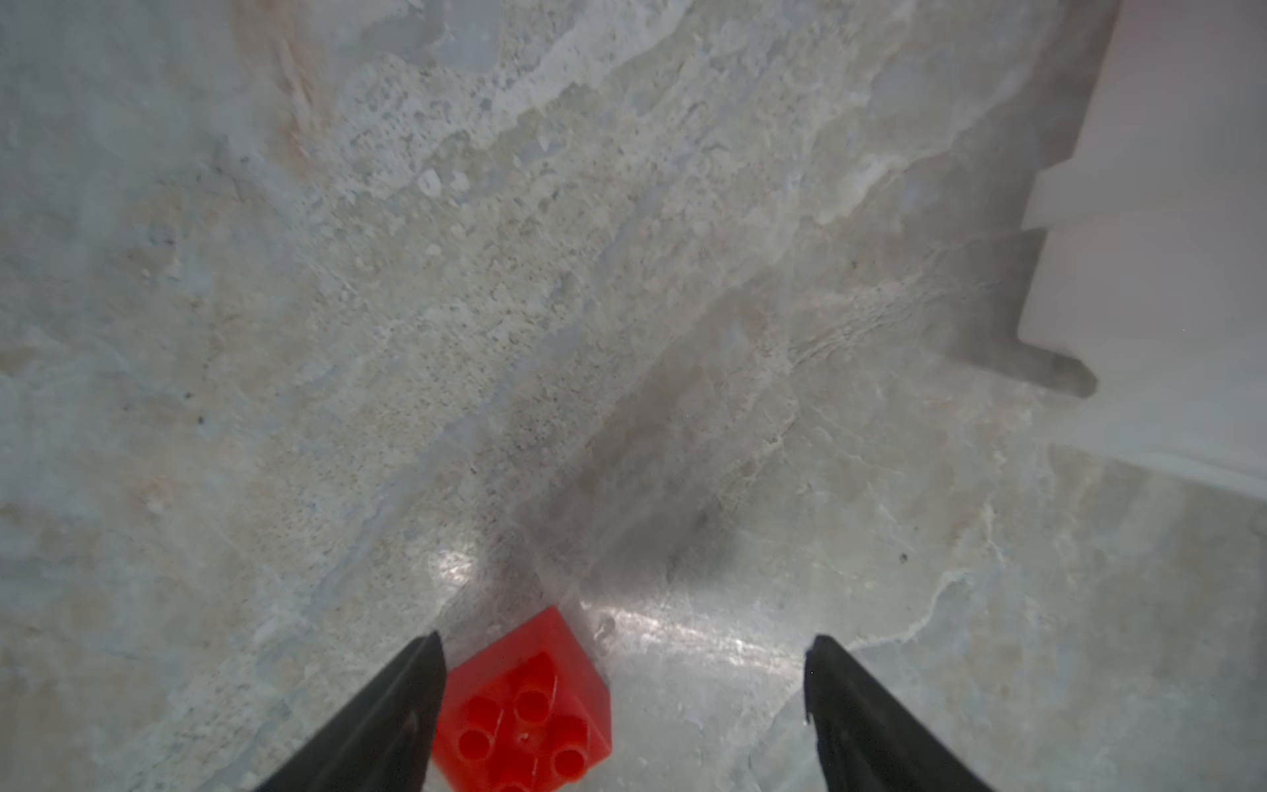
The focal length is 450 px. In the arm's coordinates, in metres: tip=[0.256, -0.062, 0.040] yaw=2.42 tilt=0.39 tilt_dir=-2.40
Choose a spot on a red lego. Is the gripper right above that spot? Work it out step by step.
Red lego: pixel (525, 713)
Spot straight below the gripper: (615, 588)
Gap right in the picture ≈ -0.022 m
Gap up in the picture ≈ -0.019 m
Picture right, in the arm's axes = (cos(yaw), sin(yaw)) = (cos(2.42), sin(2.42)) = (-0.751, 0.661)
Picture up, in the arm's axes = (-sin(yaw), cos(yaw)) = (-0.661, -0.751)
Move = gap right × picture right + gap up × picture up = -0.022 × (-0.751, 0.661) + (-0.019) × (-0.661, -0.751) = (0.029, 0.000) m
Goal = tip + move = (0.256, -0.062) + (0.029, 0.000) = (0.285, -0.062) m
Length of the move = √(0.029² + 0.000²) = 0.029 m
Lined up (within 0.02 m)? 0.029 ≥ 0.02, so no
